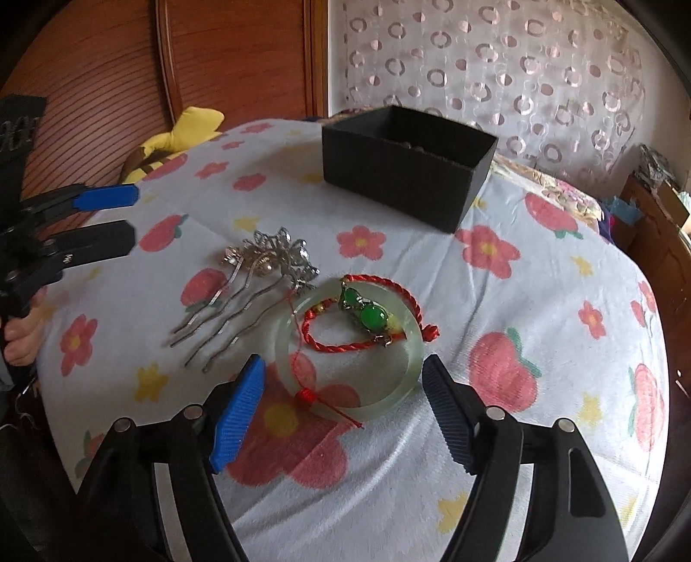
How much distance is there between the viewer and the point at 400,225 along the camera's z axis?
0.627 feet

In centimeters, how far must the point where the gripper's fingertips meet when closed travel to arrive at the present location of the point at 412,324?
4.0

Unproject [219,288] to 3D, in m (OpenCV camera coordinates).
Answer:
(-0.078, -0.002, 0.154)

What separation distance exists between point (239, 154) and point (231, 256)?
0.21 meters

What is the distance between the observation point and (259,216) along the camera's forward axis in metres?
0.20

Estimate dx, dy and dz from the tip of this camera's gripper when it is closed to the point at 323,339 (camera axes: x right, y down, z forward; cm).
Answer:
(-1.2, -1.2, 0.4)

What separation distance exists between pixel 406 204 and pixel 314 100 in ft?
4.19

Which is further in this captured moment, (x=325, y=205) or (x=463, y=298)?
(x=325, y=205)

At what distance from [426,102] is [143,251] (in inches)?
80.47

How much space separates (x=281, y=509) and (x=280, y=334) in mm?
88

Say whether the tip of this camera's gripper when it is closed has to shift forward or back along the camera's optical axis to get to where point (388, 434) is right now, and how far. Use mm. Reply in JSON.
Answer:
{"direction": "back", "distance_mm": 25}

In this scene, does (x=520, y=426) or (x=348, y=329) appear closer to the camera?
(x=520, y=426)

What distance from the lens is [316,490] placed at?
89mm

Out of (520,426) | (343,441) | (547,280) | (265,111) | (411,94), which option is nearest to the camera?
(520,426)

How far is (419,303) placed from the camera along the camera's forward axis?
0.15 m

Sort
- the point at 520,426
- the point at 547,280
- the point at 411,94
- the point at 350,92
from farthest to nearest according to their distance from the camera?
the point at 350,92, the point at 411,94, the point at 547,280, the point at 520,426

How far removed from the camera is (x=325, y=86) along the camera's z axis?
173.1 centimetres

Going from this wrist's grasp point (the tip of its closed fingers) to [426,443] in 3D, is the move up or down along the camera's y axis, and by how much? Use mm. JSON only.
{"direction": "down", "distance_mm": 31}

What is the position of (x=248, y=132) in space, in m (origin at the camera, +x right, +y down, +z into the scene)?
(-0.151, -0.249, 0.345)

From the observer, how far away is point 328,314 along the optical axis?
0.469 ft

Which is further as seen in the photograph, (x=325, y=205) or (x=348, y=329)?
(x=325, y=205)

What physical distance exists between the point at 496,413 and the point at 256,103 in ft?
3.81

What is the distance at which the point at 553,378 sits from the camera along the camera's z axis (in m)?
0.11

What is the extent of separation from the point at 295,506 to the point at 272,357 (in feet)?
0.24

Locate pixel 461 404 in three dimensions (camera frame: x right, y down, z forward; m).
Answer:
(0.039, 0.037, 0.077)

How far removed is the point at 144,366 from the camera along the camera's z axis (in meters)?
0.12

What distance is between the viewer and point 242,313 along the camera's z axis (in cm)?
14.3
